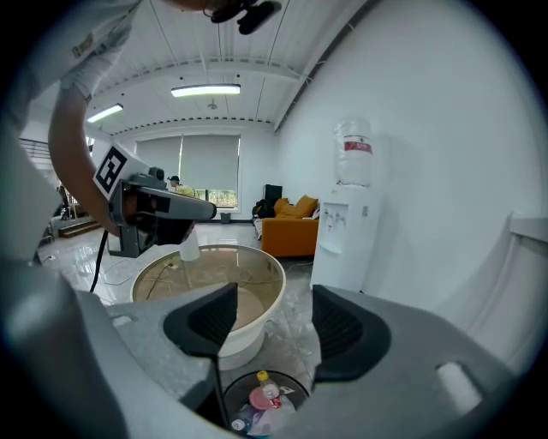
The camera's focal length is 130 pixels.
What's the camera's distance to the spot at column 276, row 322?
0.70 m
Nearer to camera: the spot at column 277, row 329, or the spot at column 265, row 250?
The spot at column 277, row 329
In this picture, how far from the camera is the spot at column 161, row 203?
0.13 m
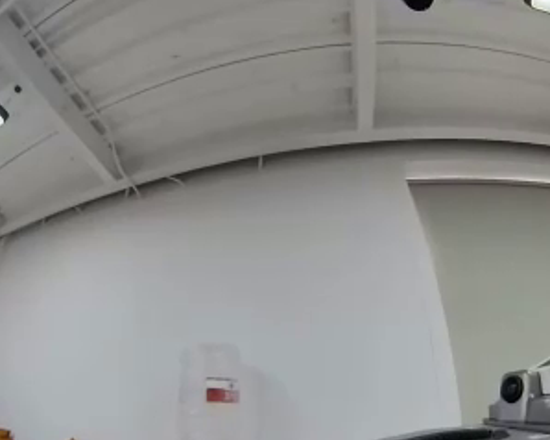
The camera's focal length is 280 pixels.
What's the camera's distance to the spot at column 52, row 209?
2.46 m
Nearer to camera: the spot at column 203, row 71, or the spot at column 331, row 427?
The spot at column 331, row 427
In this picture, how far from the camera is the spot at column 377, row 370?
1.12 m
